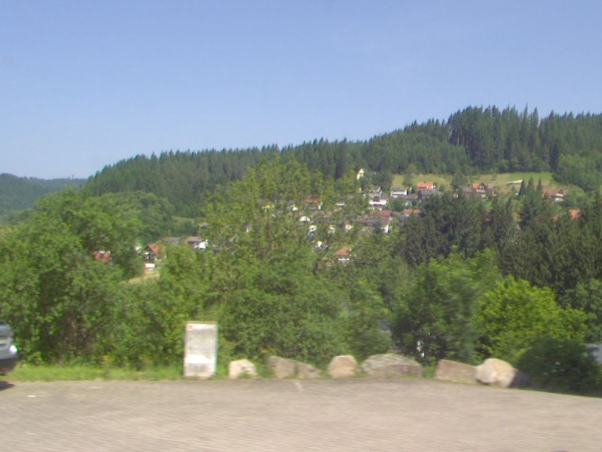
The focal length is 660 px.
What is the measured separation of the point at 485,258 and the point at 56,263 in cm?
2024

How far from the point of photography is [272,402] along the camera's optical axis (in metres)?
10.5

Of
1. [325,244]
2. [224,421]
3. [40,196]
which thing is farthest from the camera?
[325,244]

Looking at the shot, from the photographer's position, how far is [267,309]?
30.1 metres

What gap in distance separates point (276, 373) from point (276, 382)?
39.6 inches

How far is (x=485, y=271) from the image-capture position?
32.1 m

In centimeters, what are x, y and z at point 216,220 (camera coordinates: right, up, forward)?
(-406, 19, 3383)

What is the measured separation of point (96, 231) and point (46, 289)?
7.24 ft

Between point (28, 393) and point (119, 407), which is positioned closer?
point (119, 407)

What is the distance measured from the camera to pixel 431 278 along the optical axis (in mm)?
32729

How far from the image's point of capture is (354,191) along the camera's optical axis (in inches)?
1423

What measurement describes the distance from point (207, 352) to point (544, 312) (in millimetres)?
21295

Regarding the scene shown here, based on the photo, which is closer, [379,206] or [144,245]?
[144,245]

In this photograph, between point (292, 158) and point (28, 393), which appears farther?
point (292, 158)

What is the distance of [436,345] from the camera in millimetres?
30945

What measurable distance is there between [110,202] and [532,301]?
17655mm

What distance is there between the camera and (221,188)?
3652cm

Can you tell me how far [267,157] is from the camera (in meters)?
32.1

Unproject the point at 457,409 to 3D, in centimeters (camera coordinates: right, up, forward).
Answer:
(245, -276, 998)

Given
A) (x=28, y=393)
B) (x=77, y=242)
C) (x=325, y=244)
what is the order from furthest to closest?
(x=325, y=244), (x=77, y=242), (x=28, y=393)

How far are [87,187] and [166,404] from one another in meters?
13.4

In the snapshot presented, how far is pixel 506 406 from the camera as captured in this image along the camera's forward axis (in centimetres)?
1039

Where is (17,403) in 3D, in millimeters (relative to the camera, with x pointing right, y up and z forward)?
(-4243, -2596, 10479)
